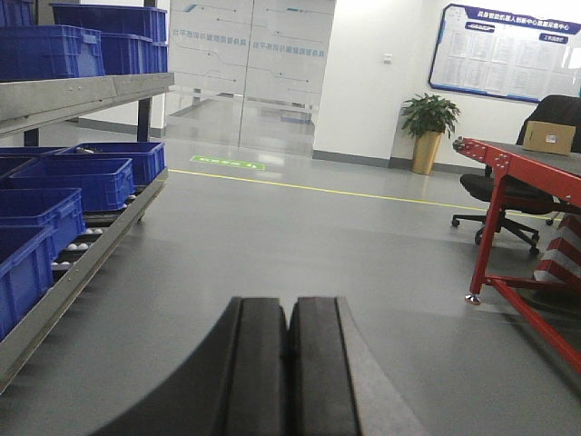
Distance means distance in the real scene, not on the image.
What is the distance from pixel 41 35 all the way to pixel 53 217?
542mm

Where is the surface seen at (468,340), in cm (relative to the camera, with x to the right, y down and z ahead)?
(79.2, 60.5, 193.5)

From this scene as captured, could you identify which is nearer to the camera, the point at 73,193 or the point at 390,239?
the point at 73,193

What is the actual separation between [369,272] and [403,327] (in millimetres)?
523

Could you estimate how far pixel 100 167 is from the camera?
6.853 ft

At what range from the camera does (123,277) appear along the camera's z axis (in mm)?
2042

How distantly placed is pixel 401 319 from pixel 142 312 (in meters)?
1.122

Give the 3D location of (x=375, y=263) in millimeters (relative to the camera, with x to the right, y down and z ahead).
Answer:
(528, 374, 2577)

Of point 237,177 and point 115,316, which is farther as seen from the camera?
point 237,177

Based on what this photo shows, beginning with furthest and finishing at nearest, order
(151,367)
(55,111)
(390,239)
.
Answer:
(390,239), (151,367), (55,111)

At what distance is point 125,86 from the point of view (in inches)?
66.68

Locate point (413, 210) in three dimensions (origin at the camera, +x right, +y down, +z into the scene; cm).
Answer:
(109.9, 9.8, 379.9)

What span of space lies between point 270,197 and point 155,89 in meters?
1.631

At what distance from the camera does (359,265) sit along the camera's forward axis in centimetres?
253.0

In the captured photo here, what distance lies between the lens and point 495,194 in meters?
2.191

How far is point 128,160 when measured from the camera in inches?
82.69

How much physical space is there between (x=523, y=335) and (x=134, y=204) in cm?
182.2

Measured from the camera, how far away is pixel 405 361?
1.718 metres

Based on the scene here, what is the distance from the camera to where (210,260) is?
92.06 inches

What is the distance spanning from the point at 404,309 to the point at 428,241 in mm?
1092

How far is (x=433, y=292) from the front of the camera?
2328 millimetres

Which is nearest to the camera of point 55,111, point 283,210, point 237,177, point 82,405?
point 55,111

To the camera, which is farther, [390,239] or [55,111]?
[390,239]
